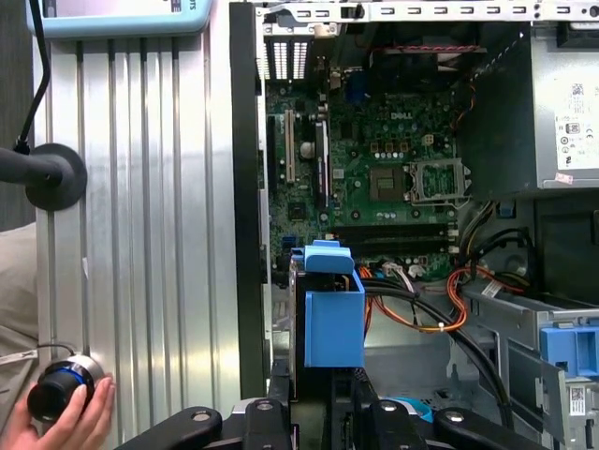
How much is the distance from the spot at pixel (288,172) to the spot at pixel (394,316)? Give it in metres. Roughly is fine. 0.20m
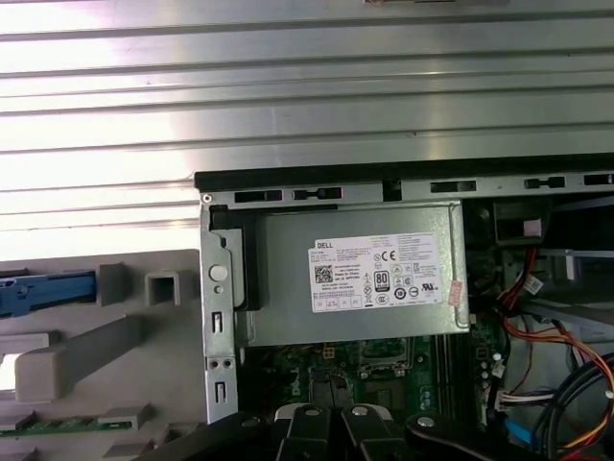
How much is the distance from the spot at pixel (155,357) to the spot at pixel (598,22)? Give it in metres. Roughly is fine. 0.57m
